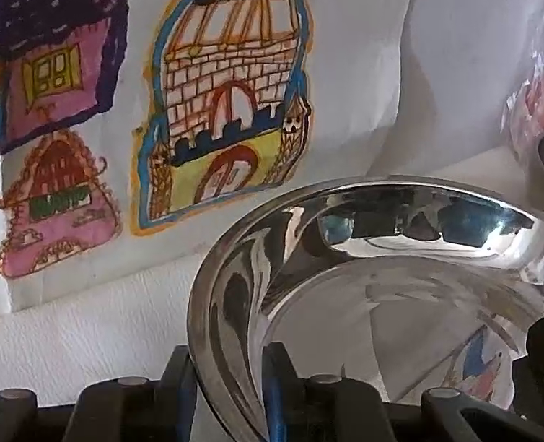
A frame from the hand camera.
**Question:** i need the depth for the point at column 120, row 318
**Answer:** It's roughly 0.198m from the lens.

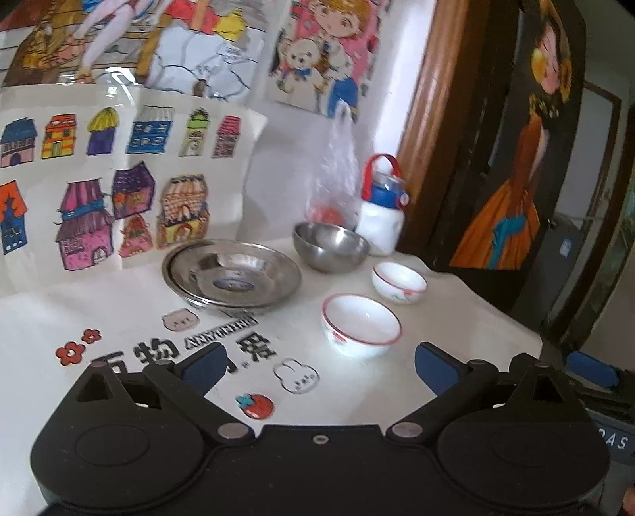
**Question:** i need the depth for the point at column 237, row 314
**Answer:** It's roughly 0.327m from the lens.

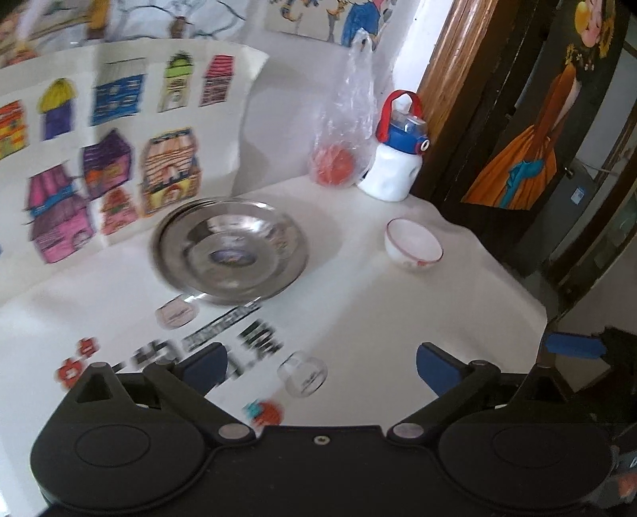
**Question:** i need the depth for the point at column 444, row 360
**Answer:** It's roughly 0.115m from the lens.

